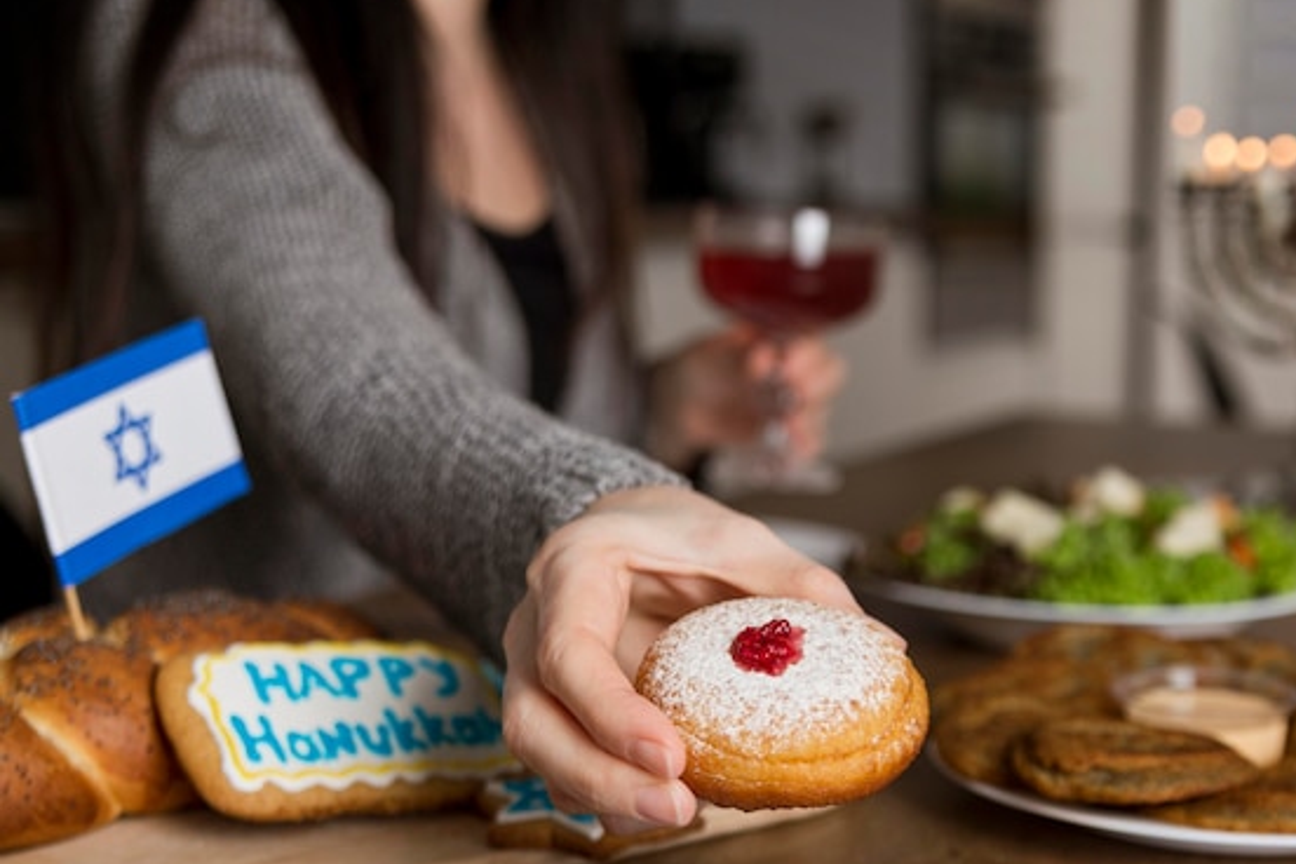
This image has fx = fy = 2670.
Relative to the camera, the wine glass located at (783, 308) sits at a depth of 1.5 meters.
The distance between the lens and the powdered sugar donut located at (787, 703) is 0.8 meters.
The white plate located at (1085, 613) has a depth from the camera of 1.2 meters.
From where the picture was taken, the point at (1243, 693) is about 1.1 meters away.
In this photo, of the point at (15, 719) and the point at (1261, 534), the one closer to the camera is the point at (15, 719).
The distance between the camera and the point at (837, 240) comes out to 1.5 meters.
